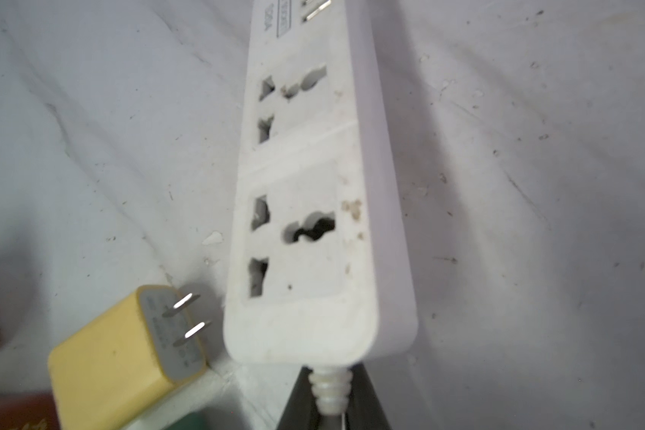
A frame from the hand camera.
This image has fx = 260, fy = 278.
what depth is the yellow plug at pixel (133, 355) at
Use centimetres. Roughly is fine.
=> 10
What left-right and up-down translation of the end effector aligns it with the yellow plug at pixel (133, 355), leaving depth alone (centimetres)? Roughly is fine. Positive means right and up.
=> (-8, 0)
